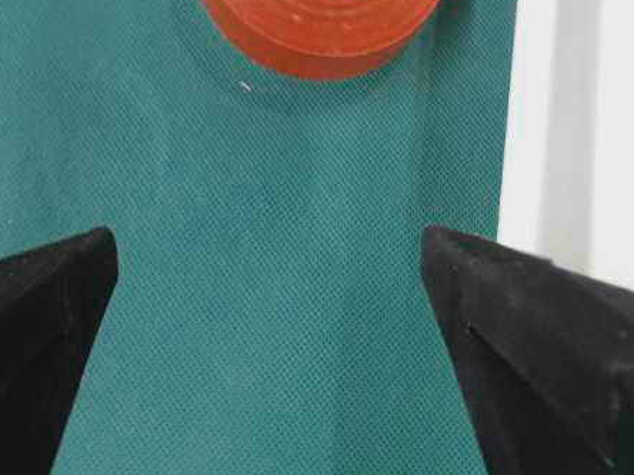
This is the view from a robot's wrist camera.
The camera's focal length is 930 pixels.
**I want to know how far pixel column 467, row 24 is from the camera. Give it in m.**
Looking through the camera, pixel column 467, row 24 is about 0.285 meters away.

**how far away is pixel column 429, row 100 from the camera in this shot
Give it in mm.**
Relative to the camera, pixel column 429, row 100 sits at a depth of 278 millimeters.

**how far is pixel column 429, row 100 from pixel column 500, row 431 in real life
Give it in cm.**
As the crow flies, pixel column 500, row 431 to pixel column 429, row 100 is 16.7 centimeters.

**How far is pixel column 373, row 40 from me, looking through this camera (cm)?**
From the viewpoint of this photo, pixel column 373, row 40 is 25.6 centimeters away.

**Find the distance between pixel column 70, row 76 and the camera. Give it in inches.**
Measured from the camera, pixel column 70, row 76 is 10.1 inches away.

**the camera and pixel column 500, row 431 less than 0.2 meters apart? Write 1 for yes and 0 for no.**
1

